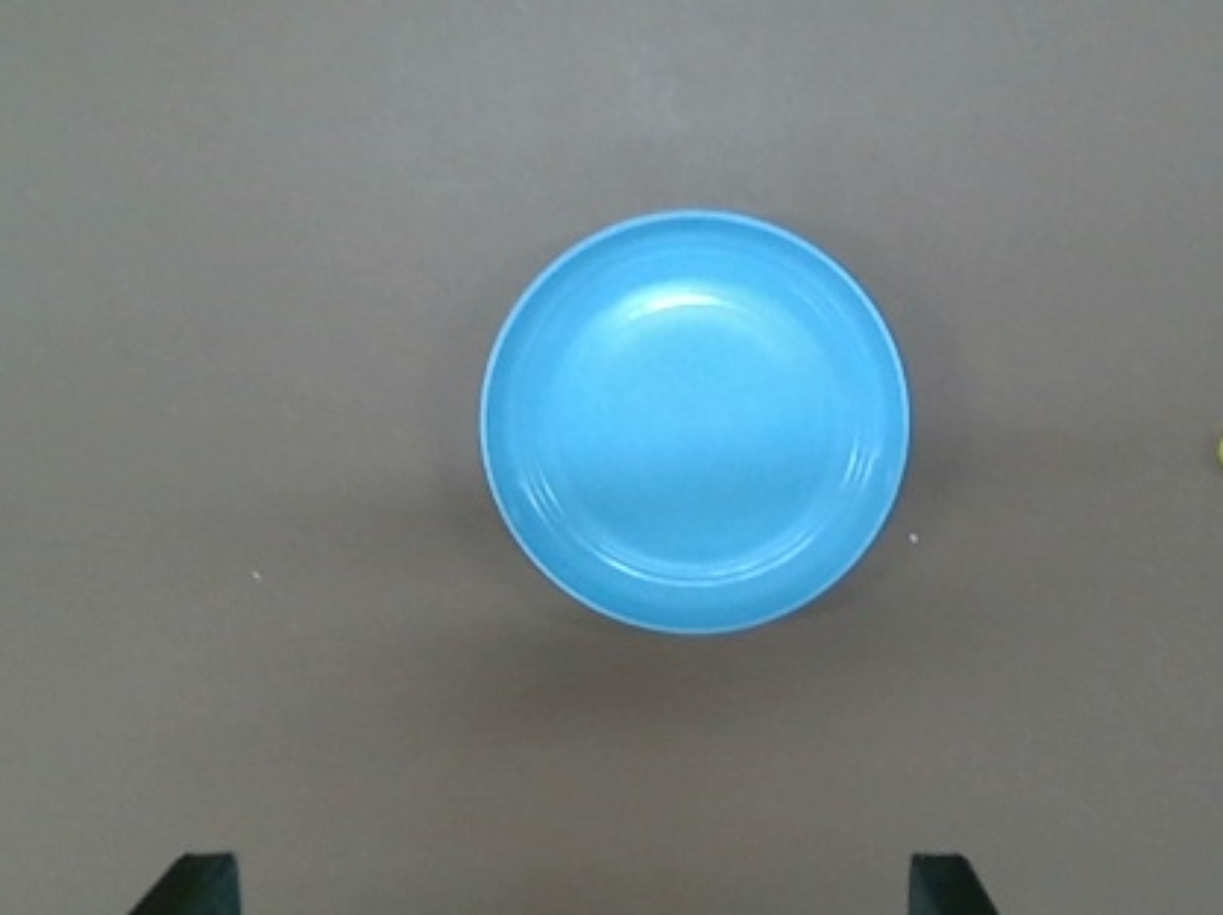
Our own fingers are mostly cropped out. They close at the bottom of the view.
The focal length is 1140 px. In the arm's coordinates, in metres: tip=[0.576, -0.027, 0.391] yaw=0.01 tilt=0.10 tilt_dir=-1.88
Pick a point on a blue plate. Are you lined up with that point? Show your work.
Blue plate: pixel (696, 423)
Where the gripper would land: (652, 430)
Offset right in the image: about 0.021 m
Offset up in the image: about 0.003 m
Image right, in the arm's axes = (cos(yaw), sin(yaw)) = (cos(0.01), sin(0.01)) = (1.000, 0.010)
Image up, in the arm's axes = (-sin(yaw), cos(yaw)) = (-0.010, 1.000)
Move = offset right * image right + offset up * image up = 0.021 * (1.000, 0.010) + 0.003 * (-0.010, 1.000) = (0.021, 0.003) m
Target = tip + move = (0.576, -0.027) + (0.021, 0.003) = (0.597, -0.024) m
Distance to move = sqrt(0.021^2 + 0.003^2) = 0.021 m
Lined up (within 0.02 m)? 0.021 >= 0.02, so no
